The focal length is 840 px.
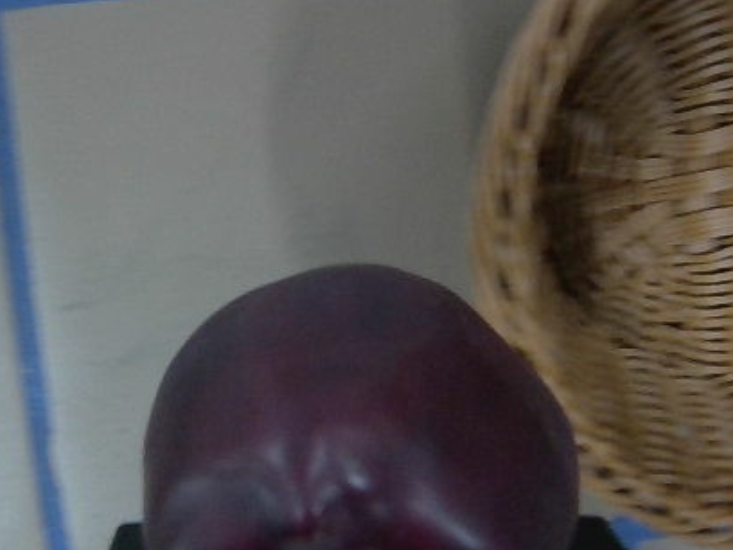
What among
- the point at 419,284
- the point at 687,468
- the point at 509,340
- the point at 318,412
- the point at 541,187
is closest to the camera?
the point at 318,412

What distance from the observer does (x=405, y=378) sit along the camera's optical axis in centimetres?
12.4

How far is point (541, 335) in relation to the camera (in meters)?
0.263

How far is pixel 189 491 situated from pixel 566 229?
228mm

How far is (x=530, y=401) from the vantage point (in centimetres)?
13.3

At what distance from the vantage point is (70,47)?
0.973 feet

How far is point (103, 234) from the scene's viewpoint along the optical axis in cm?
31.2

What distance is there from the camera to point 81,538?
33.8cm

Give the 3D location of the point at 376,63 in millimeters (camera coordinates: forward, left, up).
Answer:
(309, -4, 78)

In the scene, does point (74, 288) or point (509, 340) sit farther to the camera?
point (74, 288)

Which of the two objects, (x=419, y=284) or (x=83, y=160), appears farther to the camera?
(x=83, y=160)

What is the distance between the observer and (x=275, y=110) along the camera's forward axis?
1.013 ft

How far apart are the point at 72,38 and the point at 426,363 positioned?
0.228m

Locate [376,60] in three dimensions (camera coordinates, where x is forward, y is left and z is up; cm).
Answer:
(30.9, -0.4, 7.9)

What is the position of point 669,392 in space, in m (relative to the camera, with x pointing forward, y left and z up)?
(0.320, -0.111, -0.043)

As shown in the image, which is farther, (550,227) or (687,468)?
(550,227)

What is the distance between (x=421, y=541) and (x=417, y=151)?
21.9cm

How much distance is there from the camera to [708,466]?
0.984 ft

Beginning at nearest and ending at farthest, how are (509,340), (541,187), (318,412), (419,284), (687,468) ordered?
(318,412), (419,284), (509,340), (687,468), (541,187)

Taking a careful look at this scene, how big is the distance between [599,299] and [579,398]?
59 mm

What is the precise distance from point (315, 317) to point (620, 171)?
0.214 m

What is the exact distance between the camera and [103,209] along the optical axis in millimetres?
310

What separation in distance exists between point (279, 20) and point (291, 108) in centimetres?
3.2
